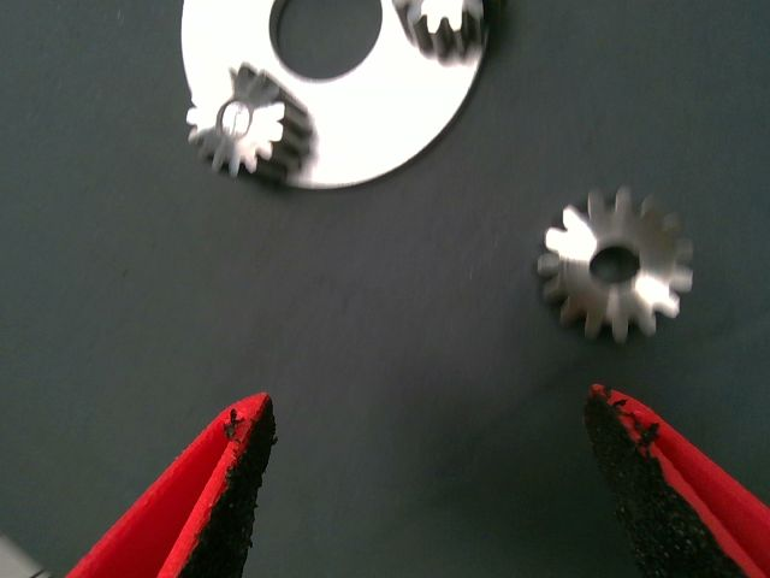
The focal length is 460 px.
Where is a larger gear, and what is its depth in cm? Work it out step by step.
Location: (615, 264)
Endpoints: (547, 232), (679, 297)
Apparent span = sqrt((679 - 547)^2 + (297 - 232)^2) = 147 px
Physical span: about 5.4 cm
Distance from the camera = focal length * physical span / apparent span = 460 * 5.4 / 147 = 16.9 cm
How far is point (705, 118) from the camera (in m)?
0.18
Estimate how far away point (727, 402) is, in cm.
17.4
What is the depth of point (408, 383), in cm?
19.9
